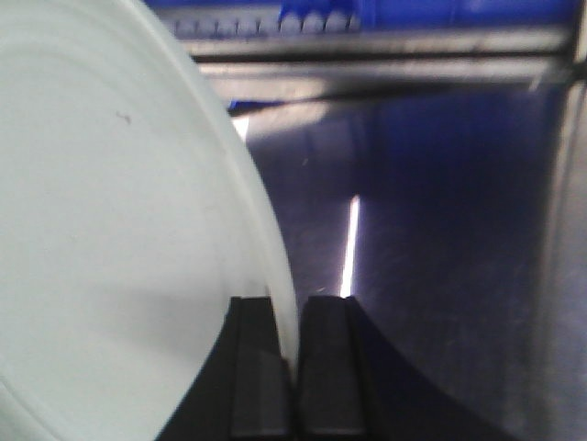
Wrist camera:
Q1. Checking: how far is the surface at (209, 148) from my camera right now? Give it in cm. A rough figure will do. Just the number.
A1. 11

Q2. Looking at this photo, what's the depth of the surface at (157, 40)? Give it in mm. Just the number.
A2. 100

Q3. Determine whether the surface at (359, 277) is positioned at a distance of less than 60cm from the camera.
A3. Yes

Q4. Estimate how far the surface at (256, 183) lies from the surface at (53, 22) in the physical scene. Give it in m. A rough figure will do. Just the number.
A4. 0.07

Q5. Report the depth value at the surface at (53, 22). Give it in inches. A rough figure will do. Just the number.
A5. 5

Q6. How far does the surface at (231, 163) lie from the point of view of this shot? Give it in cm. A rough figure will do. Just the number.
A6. 11

